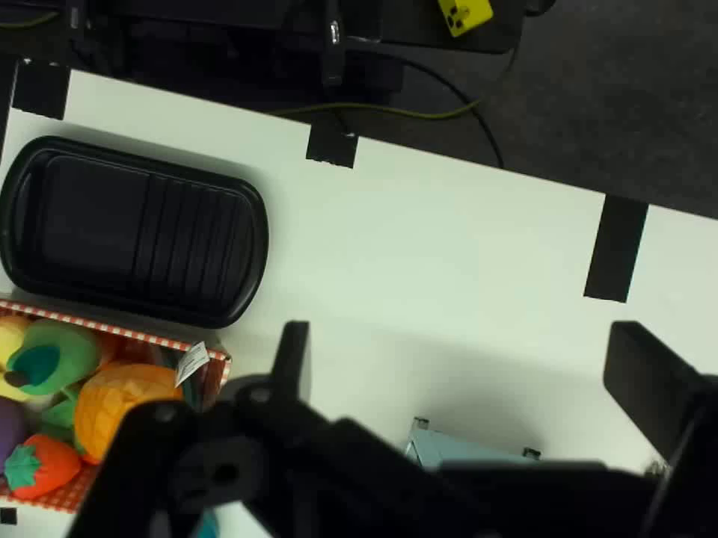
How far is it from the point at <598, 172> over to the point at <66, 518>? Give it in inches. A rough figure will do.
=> 57 in.
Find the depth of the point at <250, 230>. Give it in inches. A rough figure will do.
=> 22 in.
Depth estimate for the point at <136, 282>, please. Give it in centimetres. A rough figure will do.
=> 57 cm.
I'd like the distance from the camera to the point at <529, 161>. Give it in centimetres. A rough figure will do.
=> 149 cm.
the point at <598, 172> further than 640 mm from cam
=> Yep.
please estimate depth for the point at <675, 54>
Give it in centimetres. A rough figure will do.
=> 148 cm.
